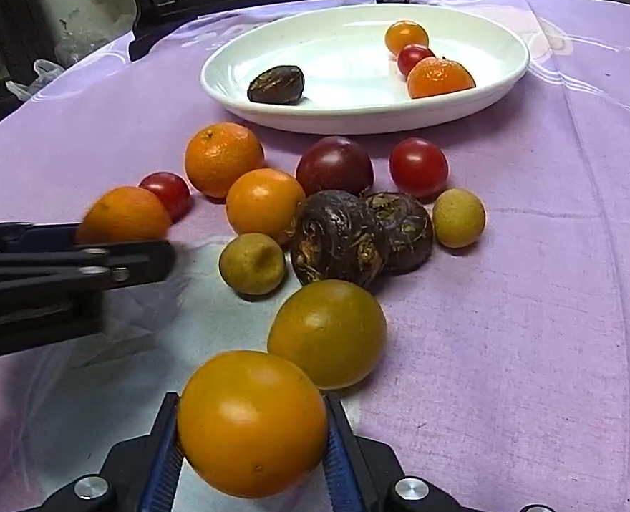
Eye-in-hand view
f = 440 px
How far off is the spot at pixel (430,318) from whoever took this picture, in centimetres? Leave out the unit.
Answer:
17.2
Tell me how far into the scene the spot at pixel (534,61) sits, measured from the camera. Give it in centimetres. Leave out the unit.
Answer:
31.1
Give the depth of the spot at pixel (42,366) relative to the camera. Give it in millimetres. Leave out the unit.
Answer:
183
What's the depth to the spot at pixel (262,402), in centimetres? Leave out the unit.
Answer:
9.5
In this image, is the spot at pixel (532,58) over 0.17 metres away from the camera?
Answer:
Yes.
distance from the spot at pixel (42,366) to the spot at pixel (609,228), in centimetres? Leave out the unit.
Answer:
29.4
